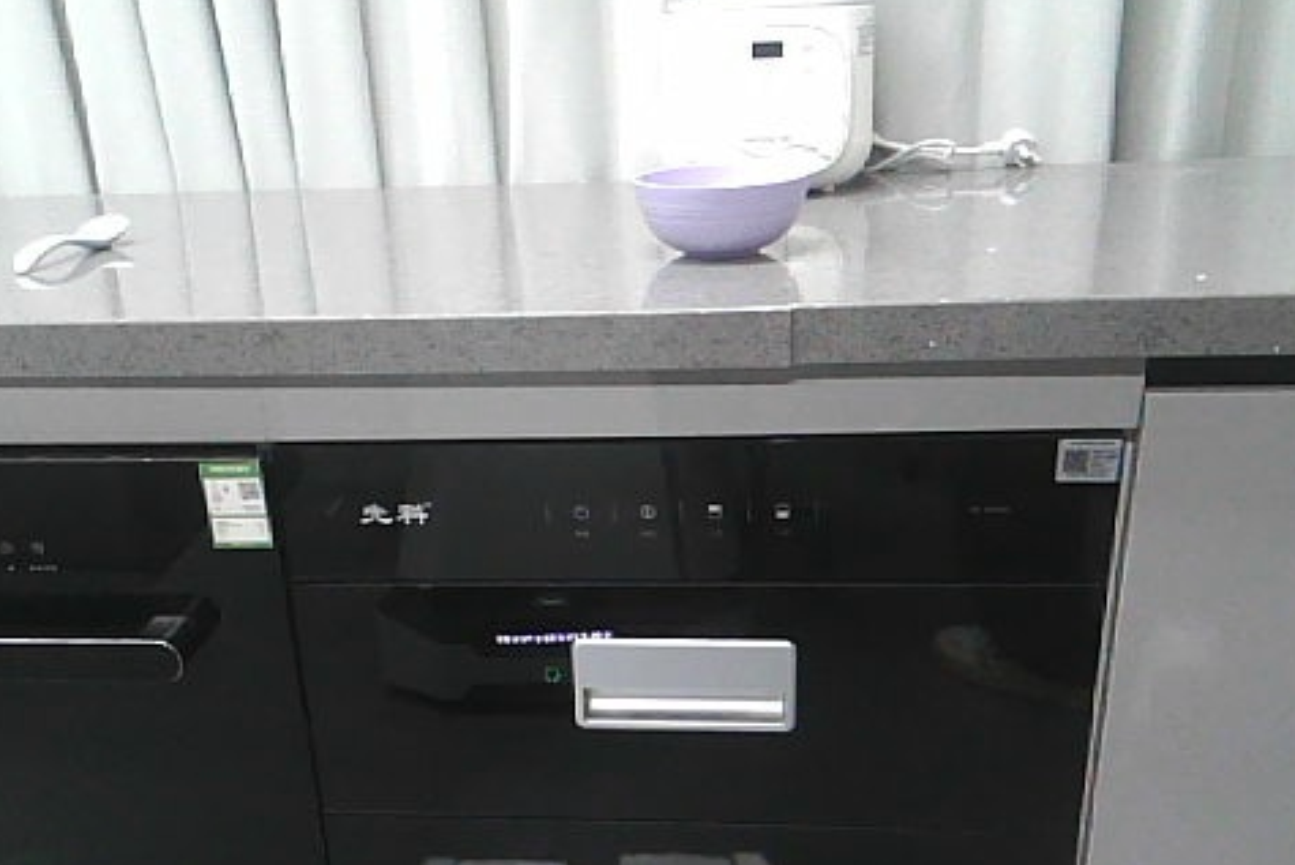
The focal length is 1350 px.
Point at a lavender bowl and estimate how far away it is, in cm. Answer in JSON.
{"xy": [710, 211], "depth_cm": 98.0}
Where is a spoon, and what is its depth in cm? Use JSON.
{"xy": [115, 225], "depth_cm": 121.3}
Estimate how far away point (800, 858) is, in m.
1.059
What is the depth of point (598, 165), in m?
1.478
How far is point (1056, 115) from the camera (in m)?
1.392
